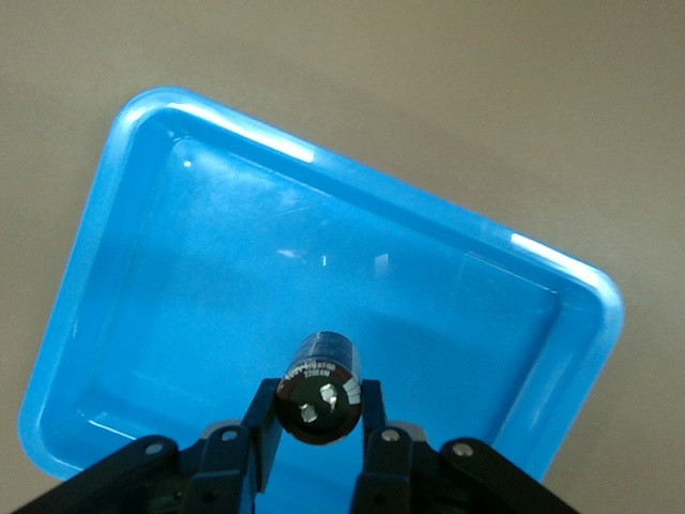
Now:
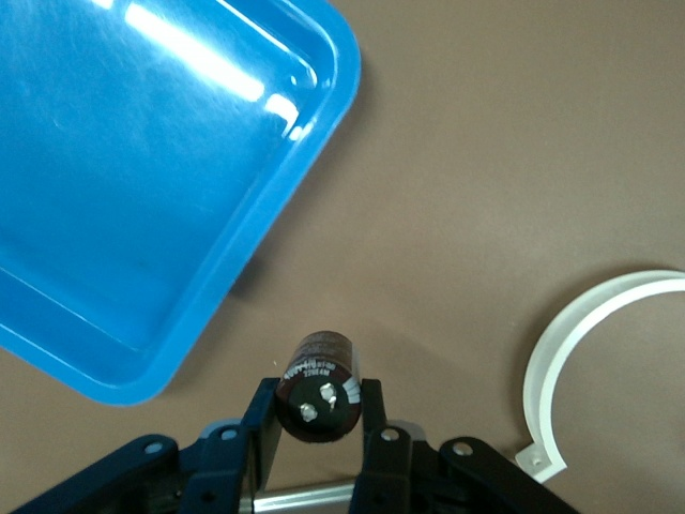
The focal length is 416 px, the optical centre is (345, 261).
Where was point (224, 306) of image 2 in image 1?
hidden
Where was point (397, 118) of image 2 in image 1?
[627, 314]
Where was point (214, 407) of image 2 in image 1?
out of view
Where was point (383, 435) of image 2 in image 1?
on the gripper
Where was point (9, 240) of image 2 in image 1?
[311, 476]
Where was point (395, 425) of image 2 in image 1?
on the gripper
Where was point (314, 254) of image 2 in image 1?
[571, 434]
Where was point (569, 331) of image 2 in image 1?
out of view
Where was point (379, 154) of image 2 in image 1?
[616, 345]
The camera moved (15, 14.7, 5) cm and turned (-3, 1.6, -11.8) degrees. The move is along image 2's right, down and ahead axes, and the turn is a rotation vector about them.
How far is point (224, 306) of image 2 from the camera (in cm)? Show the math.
In image 1: hidden, so can't triangulate
Depth ~ 27.1 cm
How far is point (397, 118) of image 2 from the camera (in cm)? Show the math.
In image 1: (627, 314)
Lens distortion: small
With the camera's turn undone = (627, 314) rotated by (3, -1.6, 11.8) degrees = (594, 345)
Shift in y = 345 - 118 = 227 px
Pixels from centre = 345 - 261 = 84 px
Depth = (focal length * move down - pixels from centre * move ahead) / shift = (416 * 14.7 - 84 * 5) / 227 = (6115.2 - 420) / 227 = 5695.2 / 227 = 25.1 cm
